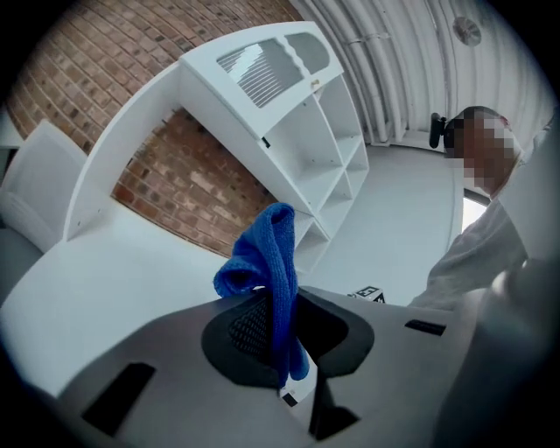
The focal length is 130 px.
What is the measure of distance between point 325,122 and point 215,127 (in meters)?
0.428

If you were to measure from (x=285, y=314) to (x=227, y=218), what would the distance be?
2.118 feet

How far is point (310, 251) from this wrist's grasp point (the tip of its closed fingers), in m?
0.737

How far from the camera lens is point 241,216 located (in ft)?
2.324

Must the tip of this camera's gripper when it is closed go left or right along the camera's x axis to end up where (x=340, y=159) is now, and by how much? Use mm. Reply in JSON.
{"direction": "right", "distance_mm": 300}

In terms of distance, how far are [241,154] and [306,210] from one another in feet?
1.184

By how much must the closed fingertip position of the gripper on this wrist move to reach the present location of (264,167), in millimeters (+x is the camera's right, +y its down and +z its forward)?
(-63, -257, 345)

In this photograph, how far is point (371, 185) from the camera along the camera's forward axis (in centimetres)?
109.5

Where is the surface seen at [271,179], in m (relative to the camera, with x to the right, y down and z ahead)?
(-0.034, -0.179, 0.522)

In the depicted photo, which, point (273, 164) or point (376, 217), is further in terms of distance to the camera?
point (376, 217)

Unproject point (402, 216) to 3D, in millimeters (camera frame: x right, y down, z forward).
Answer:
(960, -55, 821)

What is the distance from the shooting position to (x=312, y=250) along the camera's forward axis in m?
0.809

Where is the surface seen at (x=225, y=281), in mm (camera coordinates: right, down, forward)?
(-43, 46, 95)

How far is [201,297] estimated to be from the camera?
36.4 cm

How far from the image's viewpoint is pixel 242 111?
255mm

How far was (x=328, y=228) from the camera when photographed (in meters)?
0.727

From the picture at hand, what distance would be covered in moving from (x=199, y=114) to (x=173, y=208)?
39.3cm

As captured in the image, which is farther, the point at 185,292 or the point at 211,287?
the point at 211,287

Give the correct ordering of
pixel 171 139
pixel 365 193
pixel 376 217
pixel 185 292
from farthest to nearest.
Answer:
1. pixel 365 193
2. pixel 376 217
3. pixel 171 139
4. pixel 185 292

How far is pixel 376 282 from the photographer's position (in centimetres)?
73.5

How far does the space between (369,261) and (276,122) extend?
39.40 inches

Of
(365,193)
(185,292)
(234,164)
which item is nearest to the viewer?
(185,292)

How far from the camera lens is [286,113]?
0.325 meters

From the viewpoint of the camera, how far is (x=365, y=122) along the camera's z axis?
1128 mm

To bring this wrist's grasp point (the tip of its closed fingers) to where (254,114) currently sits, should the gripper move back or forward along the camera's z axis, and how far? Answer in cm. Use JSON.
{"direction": "forward", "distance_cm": 16.4}

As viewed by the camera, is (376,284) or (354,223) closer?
(376,284)

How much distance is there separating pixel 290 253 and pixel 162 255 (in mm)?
548
